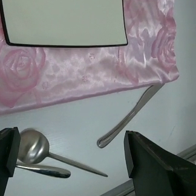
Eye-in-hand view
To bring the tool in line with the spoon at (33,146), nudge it left.
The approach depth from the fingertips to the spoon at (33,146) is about 9.4 cm.
